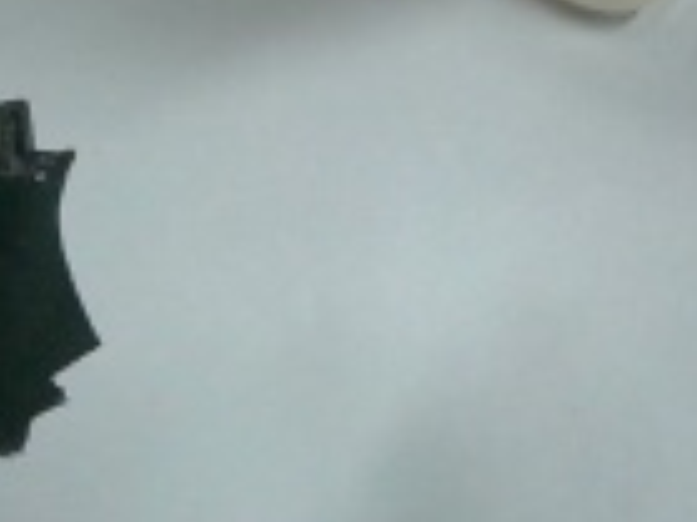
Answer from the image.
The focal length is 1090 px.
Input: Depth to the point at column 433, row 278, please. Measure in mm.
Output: It's about 252 millimetres away.
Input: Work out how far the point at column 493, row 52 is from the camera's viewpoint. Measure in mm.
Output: Depth: 312 millimetres.
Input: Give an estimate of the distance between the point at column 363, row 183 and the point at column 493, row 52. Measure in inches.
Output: It comes to 3 inches.
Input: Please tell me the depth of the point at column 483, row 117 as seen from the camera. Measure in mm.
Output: It's roughly 292 millimetres from the lens.
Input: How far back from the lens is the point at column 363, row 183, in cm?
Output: Somewhere near 27 centimetres.
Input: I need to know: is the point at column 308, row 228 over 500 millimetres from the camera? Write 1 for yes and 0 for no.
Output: 0
